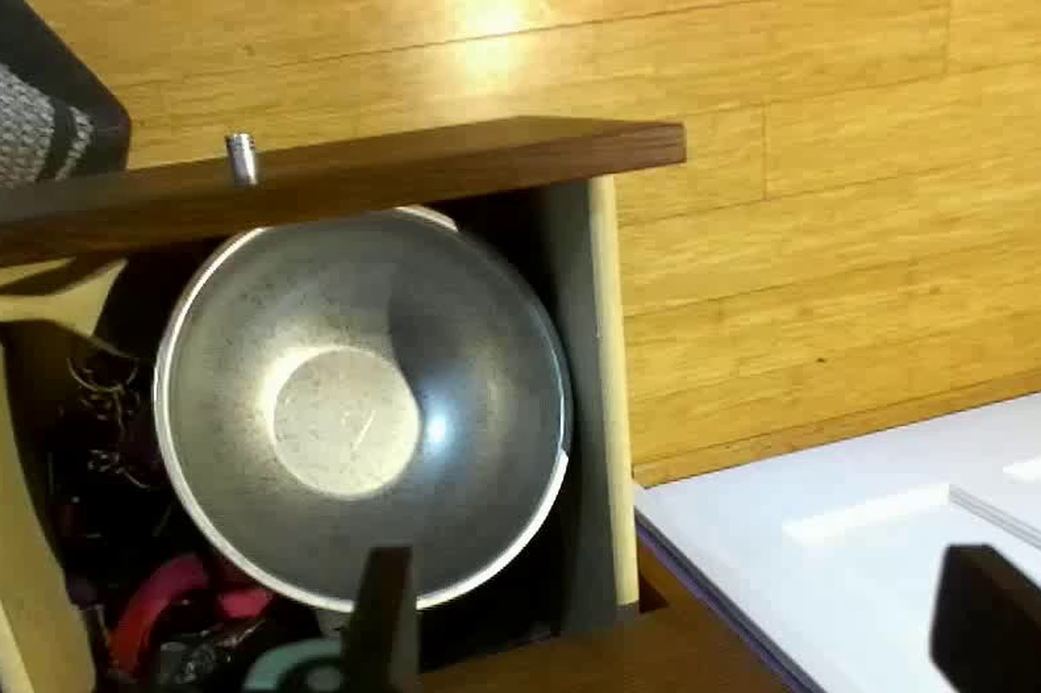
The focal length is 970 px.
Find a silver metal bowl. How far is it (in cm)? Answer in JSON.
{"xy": [361, 376], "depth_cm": 51.7}
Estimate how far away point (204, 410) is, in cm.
46.0
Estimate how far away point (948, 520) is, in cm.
141.9
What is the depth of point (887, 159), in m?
1.492
